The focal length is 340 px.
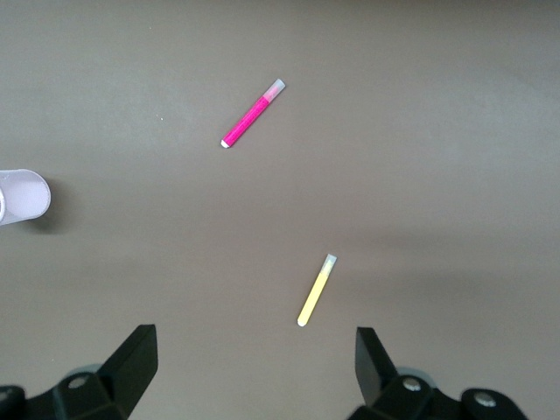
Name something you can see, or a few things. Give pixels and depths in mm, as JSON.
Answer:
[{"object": "magenta pen", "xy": [252, 115], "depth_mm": 524}, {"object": "yellow pen", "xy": [315, 290], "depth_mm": 565}]

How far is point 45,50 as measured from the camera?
522 mm

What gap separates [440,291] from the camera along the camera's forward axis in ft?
1.872

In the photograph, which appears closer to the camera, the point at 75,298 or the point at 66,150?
the point at 66,150

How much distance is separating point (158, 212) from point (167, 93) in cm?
19.0

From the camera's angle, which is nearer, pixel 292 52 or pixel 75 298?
pixel 292 52

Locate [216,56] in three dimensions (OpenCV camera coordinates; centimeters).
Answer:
(-10.1, -23.9, 52.1)

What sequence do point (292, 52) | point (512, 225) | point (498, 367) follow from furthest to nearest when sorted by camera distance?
point (498, 367) → point (512, 225) → point (292, 52)

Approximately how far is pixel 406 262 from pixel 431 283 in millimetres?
58

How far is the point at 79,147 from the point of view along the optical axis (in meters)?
0.544

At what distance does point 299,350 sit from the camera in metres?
0.589

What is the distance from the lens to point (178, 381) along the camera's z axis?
601 mm

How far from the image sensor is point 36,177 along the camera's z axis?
0.537m

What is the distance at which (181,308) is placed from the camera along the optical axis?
581mm

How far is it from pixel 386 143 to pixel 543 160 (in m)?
0.255

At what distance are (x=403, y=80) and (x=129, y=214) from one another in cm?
48.9

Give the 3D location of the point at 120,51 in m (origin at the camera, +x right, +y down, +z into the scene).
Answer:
(-0.251, -0.249, 0.521)

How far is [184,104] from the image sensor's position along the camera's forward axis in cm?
53.2
